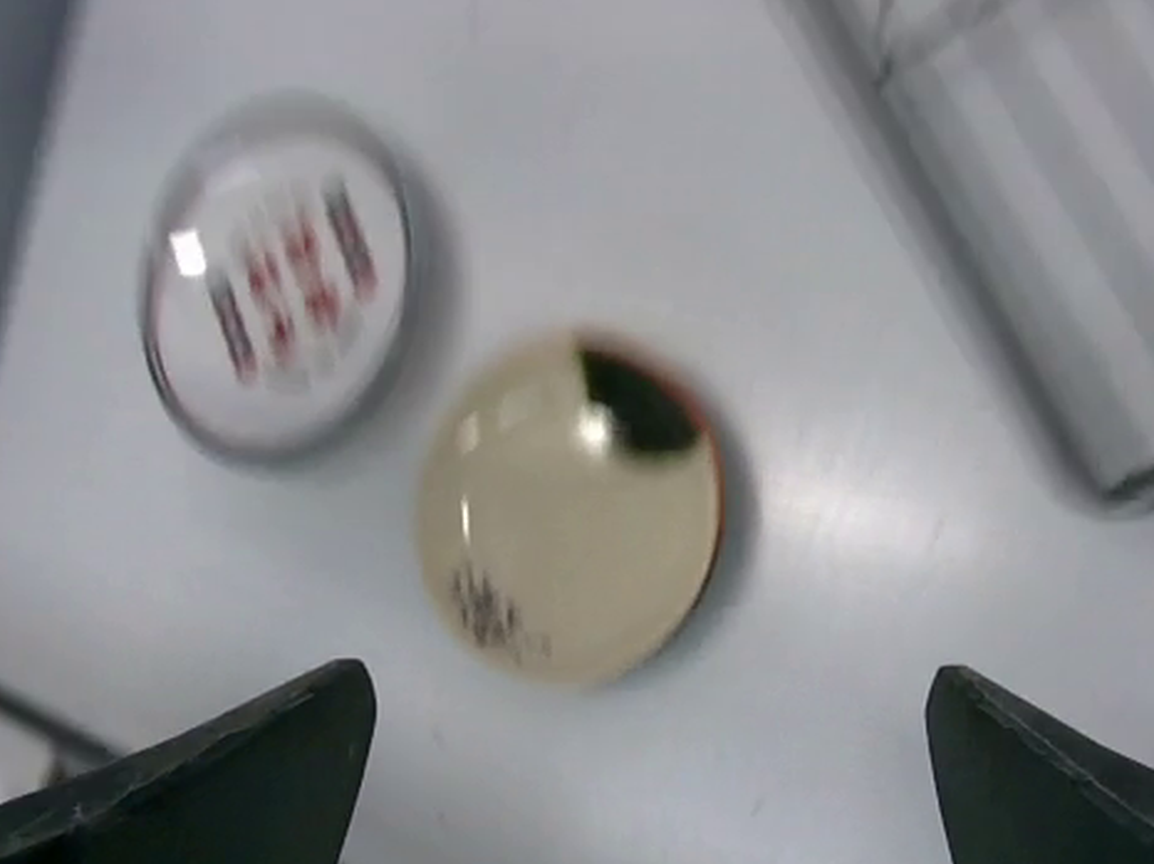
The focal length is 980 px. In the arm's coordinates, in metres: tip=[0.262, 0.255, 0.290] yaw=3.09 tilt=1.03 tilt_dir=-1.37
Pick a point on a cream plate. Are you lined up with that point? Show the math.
Cream plate: pixel (570, 488)
Where the gripper would land if lowered straight down: (935, 675)
Gap right in the image ≈ -0.167 m
Gap up in the image ≈ 0.089 m
Image right, in the arm's axes = (cos(yaw), sin(yaw)) = (cos(3.09), sin(3.09)) = (-0.999, 0.052)
Image up, in the arm's axes = (-sin(yaw), cos(yaw)) = (-0.052, -0.999)
Move = gap right * image right + gap up * image up = -0.167 * (-0.999, 0.052) + 0.089 * (-0.052, -0.999) = (0.162, -0.098) m
Goal = tip + move = (0.262, 0.255) + (0.162, -0.098) = (0.424, 0.157) m
Distance to move = sqrt(0.162^2 + (-0.098)^2) = 0.189 m
Lined up (within 0.02 m)? 0.189 >= 0.02, so no
